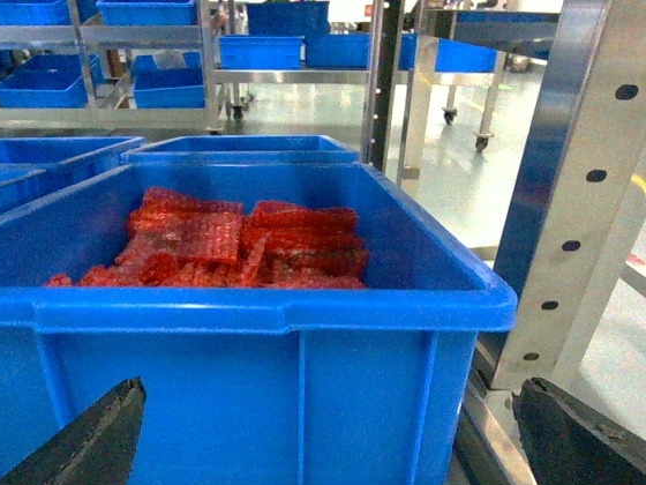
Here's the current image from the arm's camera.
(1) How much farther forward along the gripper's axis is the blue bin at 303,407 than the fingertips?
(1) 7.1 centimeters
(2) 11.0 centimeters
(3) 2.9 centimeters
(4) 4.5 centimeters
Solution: (2)
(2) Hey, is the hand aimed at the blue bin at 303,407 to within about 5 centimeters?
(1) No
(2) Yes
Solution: (1)
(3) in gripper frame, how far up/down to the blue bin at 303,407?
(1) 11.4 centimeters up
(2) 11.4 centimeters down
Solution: (2)
